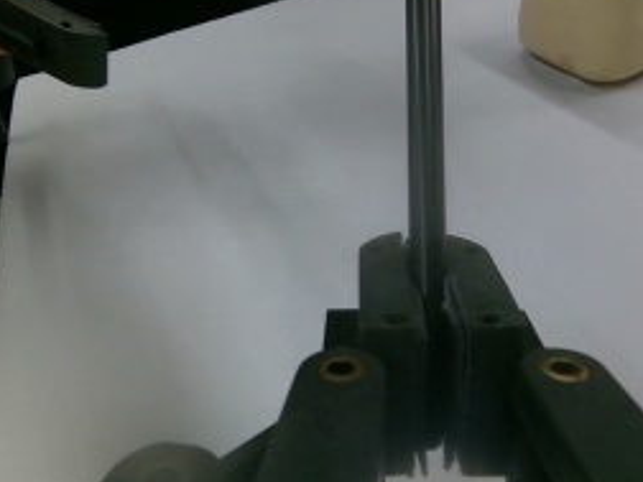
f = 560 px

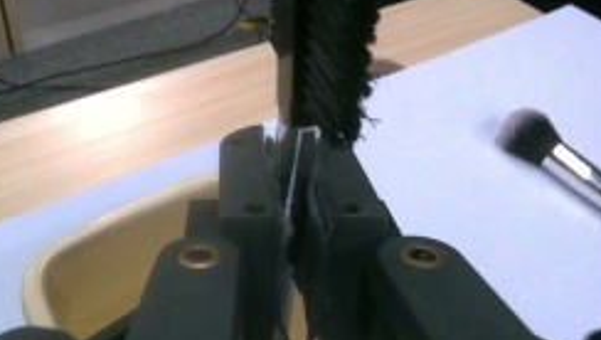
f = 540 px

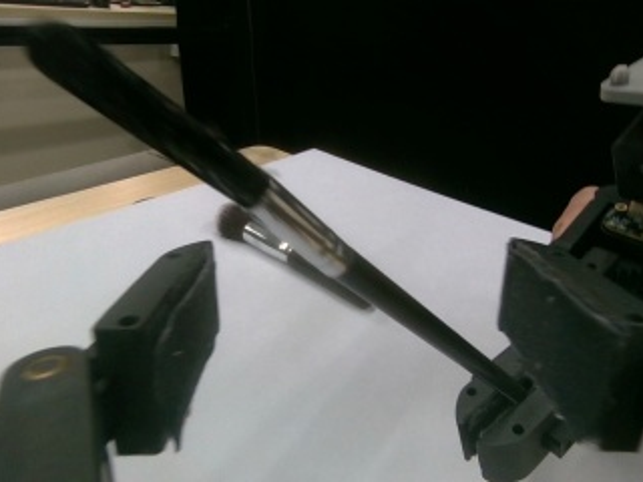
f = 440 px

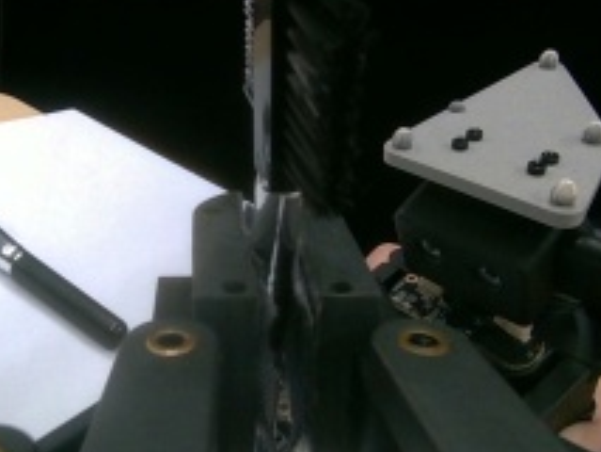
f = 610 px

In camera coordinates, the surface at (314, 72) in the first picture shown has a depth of 0.37 m.
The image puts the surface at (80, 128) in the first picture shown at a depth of 0.39 m.
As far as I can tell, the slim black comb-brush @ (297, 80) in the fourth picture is 0.08 m from the camera.
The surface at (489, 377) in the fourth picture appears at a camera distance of 0.07 m.
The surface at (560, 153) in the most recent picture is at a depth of 0.19 m.
